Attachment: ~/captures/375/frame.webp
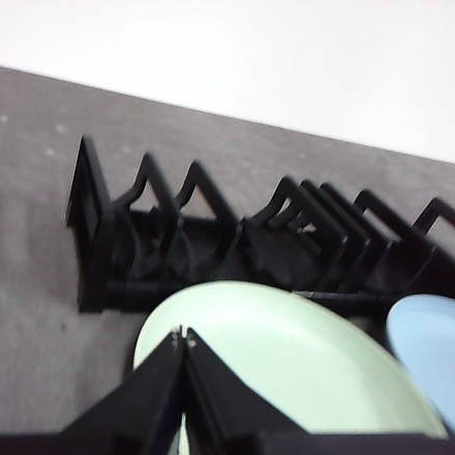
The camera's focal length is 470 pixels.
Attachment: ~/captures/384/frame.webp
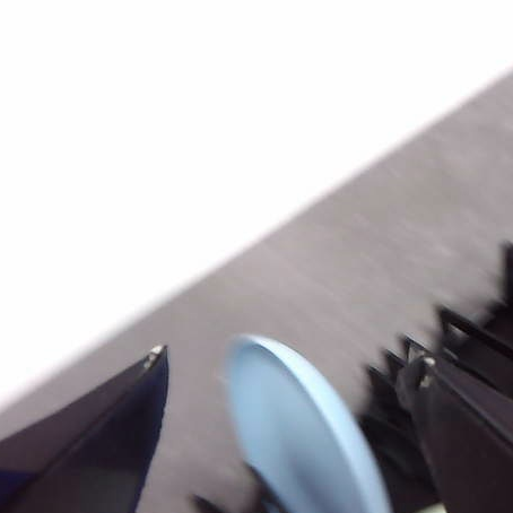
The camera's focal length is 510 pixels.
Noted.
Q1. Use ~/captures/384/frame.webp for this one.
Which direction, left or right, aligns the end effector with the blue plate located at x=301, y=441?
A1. right

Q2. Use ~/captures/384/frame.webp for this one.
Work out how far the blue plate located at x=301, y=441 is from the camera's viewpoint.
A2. 41.5 centimeters

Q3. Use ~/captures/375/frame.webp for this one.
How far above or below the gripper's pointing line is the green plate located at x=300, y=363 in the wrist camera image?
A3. down by 12.8 centimeters

